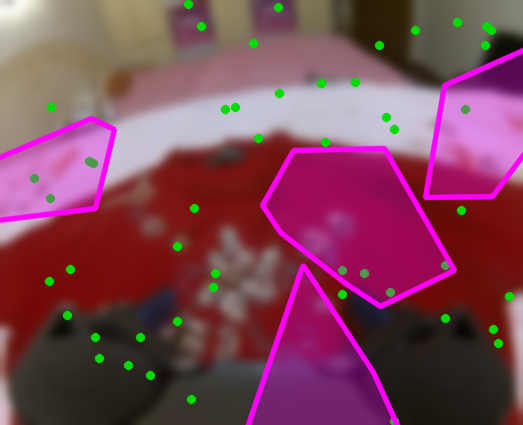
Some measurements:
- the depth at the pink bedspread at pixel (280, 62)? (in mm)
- Roughly 1113 millimeters.
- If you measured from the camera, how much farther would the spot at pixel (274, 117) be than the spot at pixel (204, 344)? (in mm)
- Roughly 179 millimeters.
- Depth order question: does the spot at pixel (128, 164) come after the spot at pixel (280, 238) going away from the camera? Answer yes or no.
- Yes.
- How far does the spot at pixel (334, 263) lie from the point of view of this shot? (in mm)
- Roughly 166 millimeters.
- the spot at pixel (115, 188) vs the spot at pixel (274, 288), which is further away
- The spot at pixel (115, 188).
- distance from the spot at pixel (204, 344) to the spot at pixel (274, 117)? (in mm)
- Roughly 276 millimeters.
